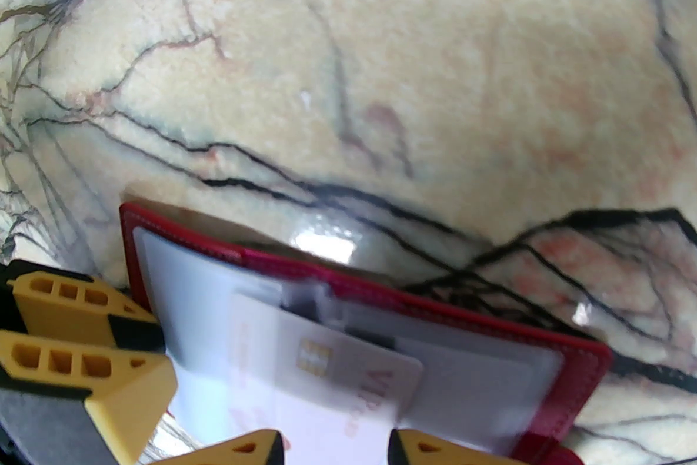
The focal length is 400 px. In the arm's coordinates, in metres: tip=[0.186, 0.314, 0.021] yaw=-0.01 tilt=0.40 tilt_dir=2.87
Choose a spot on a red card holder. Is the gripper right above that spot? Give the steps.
Red card holder: pixel (586, 359)
Spot straight below the gripper: (362, 390)
Gap right in the image ≈ 0.056 m
Gap up in the image ≈ 0.019 m
Image right, in the arm's axes = (cos(yaw), sin(yaw)) = (cos(-0.01), sin(-0.01)) = (1.000, -0.010)
Image up, in the arm's axes = (-sin(yaw), cos(yaw)) = (0.010, 1.000)
Move = gap right * image right + gap up * image up = 0.056 * (1.000, -0.010) + 0.019 * (0.010, 1.000) = (0.056, 0.018) m
Goal = tip + move = (0.186, 0.314) + (0.056, 0.018) = (0.242, 0.332) m
Length of the move = sqrt(0.056^2 + 0.018^2) = 0.059 m
Lined up (within 0.02 m)? 0.059 >= 0.02, so no
